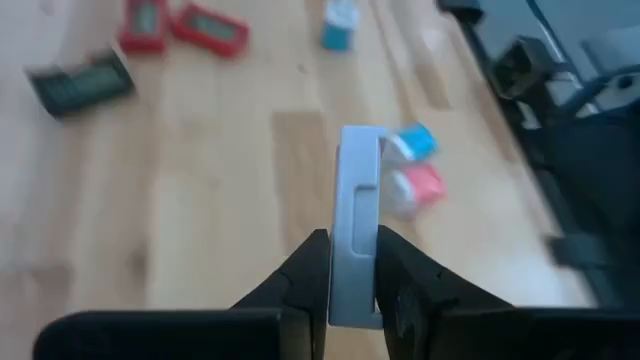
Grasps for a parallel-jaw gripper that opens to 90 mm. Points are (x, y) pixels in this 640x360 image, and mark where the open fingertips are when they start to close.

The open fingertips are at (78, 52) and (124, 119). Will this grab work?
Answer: Yes

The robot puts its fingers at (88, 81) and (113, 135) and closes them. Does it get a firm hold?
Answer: No

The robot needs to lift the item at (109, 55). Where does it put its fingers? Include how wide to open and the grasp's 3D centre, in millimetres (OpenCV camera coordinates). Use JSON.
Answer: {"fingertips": [[74, 66], [106, 116]], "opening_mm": 59, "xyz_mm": [-184, -73, 254]}

